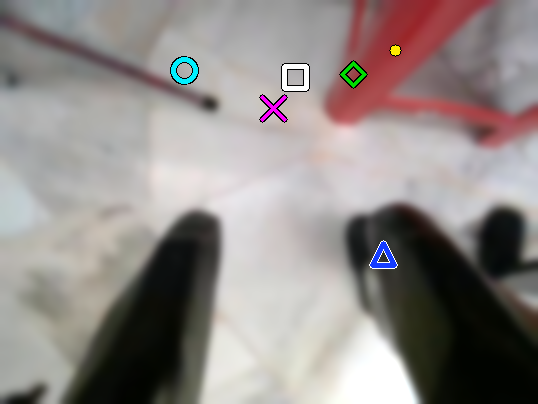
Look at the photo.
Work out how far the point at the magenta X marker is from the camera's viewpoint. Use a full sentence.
The distance from the camera to the point at the magenta X marker is 65.4 cm.
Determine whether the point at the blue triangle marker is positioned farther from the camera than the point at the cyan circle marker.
No.
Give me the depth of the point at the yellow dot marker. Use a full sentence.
The point at the yellow dot marker lies at roughly 38.0 cm from the camera.
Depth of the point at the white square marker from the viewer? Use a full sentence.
The distance from the camera to the point at the white square marker comes out to 65.0 cm.
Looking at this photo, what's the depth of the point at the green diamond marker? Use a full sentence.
From the look of it, the point at the green diamond marker is 48.8 cm from the camera.
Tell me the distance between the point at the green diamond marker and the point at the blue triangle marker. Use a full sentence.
The straight-line distance between the point at the green diamond marker and the point at the blue triangle marker is 44.9 cm.
